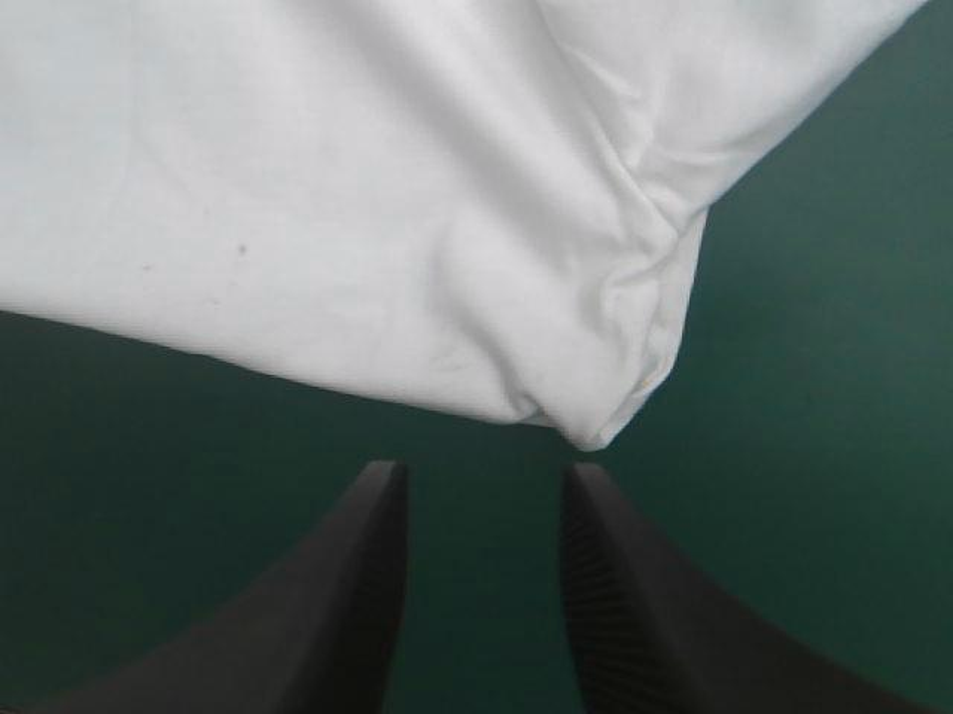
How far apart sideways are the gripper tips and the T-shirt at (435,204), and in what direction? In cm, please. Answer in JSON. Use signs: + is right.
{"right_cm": -1.2}
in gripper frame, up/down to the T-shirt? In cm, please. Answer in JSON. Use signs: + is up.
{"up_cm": 3.3}
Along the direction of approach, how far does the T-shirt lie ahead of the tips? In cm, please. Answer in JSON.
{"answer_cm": 9.2}
